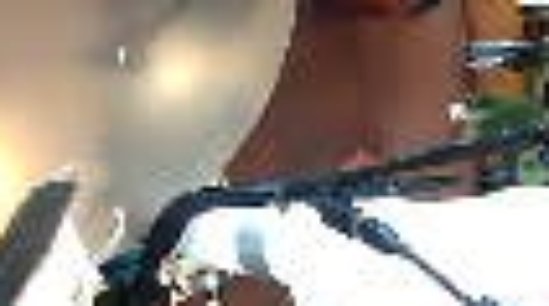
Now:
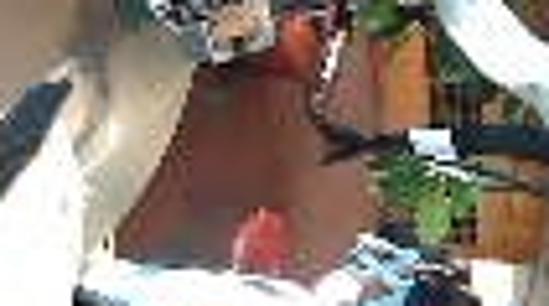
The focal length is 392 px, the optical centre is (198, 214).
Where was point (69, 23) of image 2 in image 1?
out of view
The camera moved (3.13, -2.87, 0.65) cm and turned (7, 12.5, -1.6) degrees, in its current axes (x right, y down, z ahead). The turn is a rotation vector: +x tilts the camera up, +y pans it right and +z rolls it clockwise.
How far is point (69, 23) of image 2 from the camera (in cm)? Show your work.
Same point in image 1: out of view, so can't triangulate
Depth by eye: about 38.5 cm
